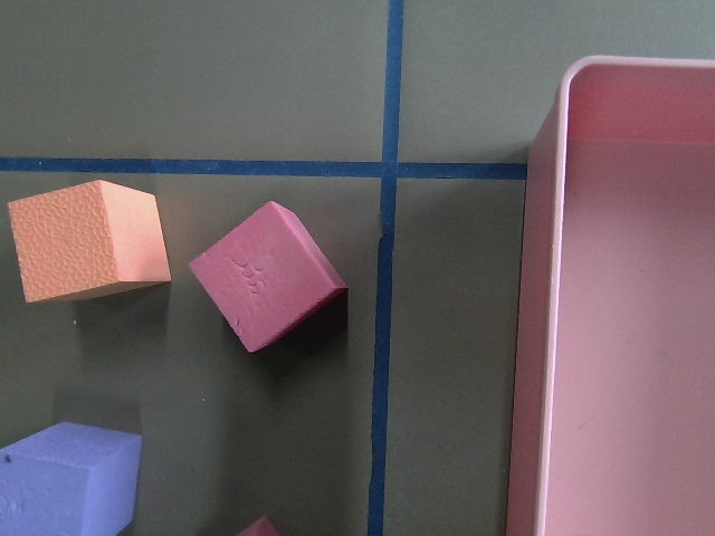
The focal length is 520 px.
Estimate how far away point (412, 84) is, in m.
0.337
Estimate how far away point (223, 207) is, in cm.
34.9
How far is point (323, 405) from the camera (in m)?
0.341
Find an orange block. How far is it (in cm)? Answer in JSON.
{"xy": [87, 239], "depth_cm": 29.5}
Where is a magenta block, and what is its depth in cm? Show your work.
Position in the image: (266, 274)
Opposite edges: (233, 230), (300, 321)
Apparent span = sqrt((300 - 233)^2 + (321 - 230)^2) = 113 px
Physical span ≈ 6.3 cm
Depth = focal length * physical span / apparent span = 520 * 6.3 / 113 = 29.0 cm
